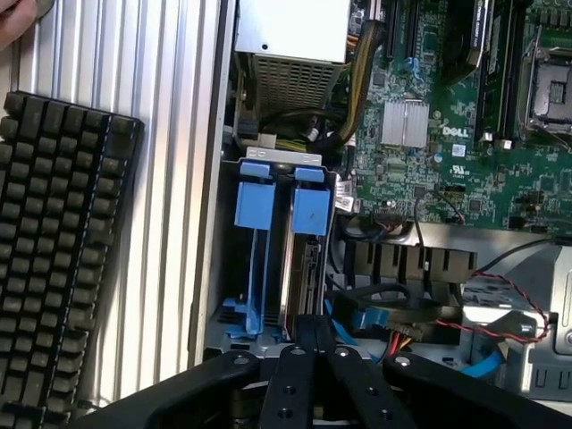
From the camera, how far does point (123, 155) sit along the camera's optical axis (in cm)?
33.6

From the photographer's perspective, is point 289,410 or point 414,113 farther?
point 414,113

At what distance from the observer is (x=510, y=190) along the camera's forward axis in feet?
1.167

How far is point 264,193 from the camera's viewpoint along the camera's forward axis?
0.682ft

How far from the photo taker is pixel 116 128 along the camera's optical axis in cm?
32.8

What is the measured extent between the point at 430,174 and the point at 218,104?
0.243 meters

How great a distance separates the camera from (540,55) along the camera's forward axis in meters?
0.349

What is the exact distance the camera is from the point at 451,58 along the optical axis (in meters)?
0.311

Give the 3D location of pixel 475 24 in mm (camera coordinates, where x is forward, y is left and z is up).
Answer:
(281, -153, 157)

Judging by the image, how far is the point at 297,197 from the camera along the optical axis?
0.682 ft

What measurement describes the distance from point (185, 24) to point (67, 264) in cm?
26.5

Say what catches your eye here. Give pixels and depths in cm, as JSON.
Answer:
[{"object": "motherboard", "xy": [465, 152], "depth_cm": 35.3}, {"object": "disk", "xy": [309, 210], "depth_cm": 21.0}]

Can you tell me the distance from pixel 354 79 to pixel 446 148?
5.61 inches

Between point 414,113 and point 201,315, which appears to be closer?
point 201,315

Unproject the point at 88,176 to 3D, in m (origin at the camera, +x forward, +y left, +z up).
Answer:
(0.324, 0.183, 0.039)

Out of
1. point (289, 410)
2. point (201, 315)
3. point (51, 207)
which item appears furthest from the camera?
point (51, 207)

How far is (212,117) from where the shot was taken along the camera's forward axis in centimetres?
19.2

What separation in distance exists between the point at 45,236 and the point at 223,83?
0.838ft
